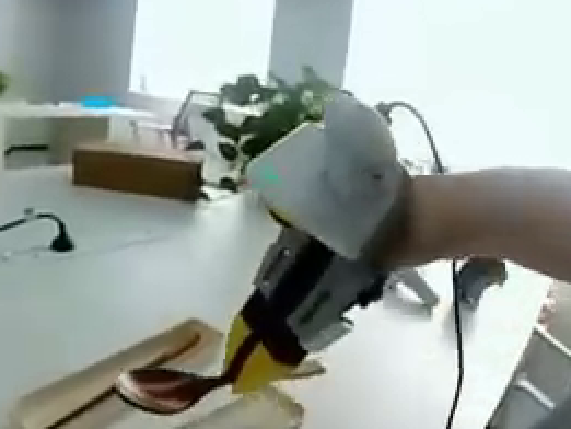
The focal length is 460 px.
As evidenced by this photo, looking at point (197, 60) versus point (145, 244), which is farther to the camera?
point (197, 60)

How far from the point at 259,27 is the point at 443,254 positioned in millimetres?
3551

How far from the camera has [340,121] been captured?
23.0cm

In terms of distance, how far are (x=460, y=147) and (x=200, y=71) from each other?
2326 mm

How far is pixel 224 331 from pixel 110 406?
0.198m

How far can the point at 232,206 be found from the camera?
1.093m

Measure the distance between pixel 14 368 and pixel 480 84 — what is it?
8.843ft

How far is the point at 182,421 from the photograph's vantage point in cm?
35.4

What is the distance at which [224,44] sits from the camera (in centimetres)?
372.7

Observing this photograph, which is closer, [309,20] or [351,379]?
[351,379]

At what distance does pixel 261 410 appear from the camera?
39.9 centimetres

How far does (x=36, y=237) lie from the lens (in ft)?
2.202

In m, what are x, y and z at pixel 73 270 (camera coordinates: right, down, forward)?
(-0.289, 0.071, 0.583)

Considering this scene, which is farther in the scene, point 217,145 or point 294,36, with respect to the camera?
point 294,36

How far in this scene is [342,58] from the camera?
2.979 m

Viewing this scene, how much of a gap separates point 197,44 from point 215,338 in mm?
3861

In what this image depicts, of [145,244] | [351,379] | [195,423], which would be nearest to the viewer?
[195,423]

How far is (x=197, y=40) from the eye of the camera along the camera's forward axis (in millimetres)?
3914

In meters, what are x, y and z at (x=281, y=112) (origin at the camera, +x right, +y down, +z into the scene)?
(0.001, -0.250, 1.134)

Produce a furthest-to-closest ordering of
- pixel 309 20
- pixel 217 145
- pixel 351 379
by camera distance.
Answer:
pixel 309 20 → pixel 217 145 → pixel 351 379

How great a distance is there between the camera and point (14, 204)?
81.5 centimetres

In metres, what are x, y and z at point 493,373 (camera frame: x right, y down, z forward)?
(0.328, 0.202, 0.621)

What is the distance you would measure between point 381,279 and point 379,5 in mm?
2950
